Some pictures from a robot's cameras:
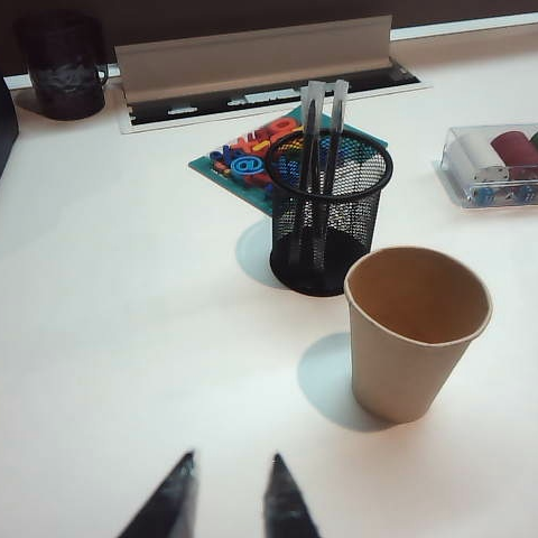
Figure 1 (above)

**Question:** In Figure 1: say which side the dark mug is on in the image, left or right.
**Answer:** Left

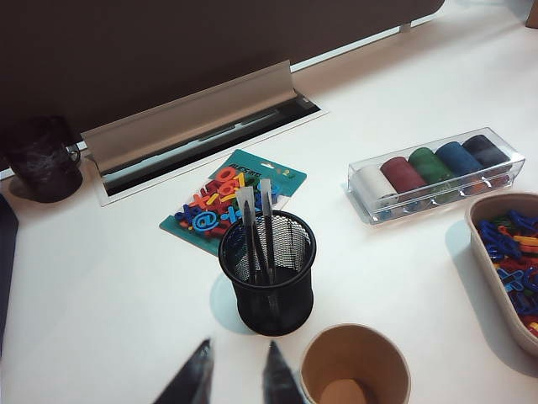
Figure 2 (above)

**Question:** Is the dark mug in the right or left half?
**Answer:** Left

